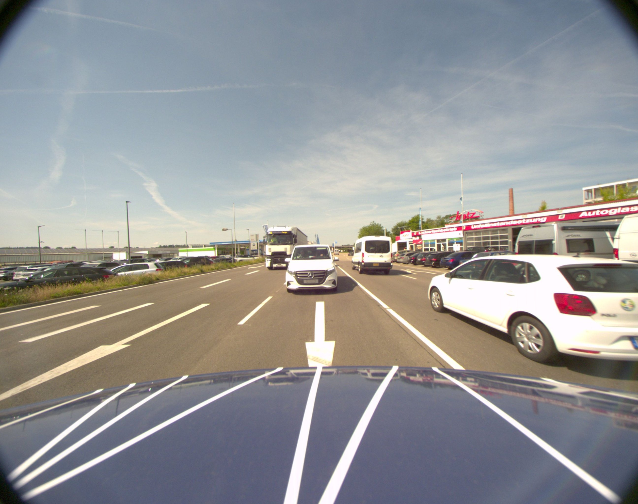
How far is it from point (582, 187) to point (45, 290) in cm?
12444

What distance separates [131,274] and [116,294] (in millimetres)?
5745

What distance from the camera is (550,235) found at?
9.42 m

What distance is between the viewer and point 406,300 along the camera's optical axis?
7529mm

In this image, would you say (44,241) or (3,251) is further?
(3,251)

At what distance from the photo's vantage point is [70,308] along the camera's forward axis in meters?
7.19

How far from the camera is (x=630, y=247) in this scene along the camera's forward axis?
26.7 feet

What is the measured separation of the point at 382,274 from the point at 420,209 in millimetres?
31736

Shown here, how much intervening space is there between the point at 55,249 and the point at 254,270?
84770 millimetres

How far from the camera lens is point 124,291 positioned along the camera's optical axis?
10.2 metres

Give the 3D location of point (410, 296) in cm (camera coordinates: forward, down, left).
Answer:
(826, 156, -334)

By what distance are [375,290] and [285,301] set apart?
392 centimetres

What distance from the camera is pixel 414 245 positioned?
51.7 m

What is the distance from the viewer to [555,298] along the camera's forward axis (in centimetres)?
277

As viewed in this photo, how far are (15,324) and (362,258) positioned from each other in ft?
43.5

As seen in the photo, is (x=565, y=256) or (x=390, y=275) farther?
(x=390, y=275)

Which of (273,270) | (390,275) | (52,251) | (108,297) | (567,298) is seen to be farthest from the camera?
(52,251)

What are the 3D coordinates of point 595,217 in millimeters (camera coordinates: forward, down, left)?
(20566, -3369, -25222)

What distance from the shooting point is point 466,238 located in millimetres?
32080

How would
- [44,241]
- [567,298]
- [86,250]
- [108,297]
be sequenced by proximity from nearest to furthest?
[567,298], [108,297], [44,241], [86,250]

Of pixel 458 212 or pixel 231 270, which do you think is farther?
pixel 458 212

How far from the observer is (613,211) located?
770 inches

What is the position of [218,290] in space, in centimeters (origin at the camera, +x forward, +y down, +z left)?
(1021, 163, 466)
